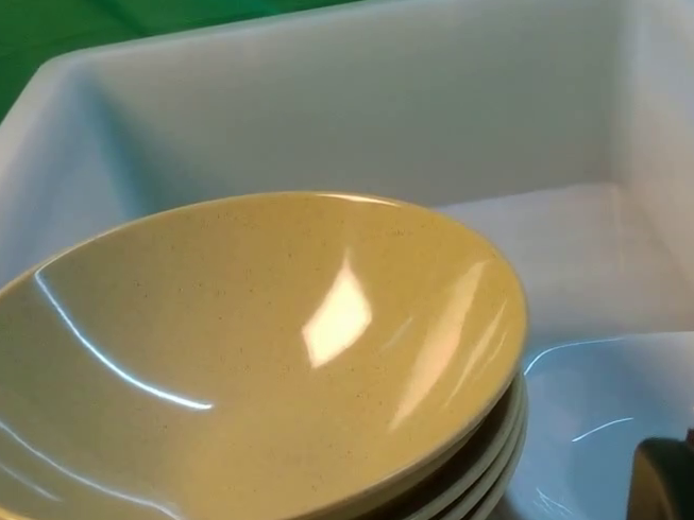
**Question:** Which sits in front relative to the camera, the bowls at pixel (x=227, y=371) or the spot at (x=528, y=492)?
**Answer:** It's the spot at (x=528, y=492).

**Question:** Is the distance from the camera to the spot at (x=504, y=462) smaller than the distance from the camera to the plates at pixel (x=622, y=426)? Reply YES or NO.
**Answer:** YES

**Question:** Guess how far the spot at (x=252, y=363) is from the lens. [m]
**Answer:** About 0.448 m.

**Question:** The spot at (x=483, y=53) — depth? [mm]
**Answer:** Approximately 627 mm.

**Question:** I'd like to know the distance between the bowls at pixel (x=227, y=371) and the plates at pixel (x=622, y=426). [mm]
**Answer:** About 179 mm, straight-line.

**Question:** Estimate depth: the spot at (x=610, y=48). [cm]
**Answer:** 62.5 cm from the camera.

